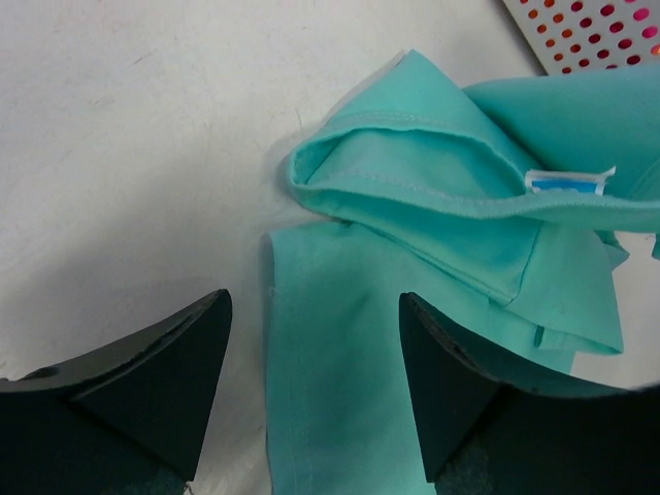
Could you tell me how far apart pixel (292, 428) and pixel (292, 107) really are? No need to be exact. 13 cm
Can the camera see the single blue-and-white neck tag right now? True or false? True
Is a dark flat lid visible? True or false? False
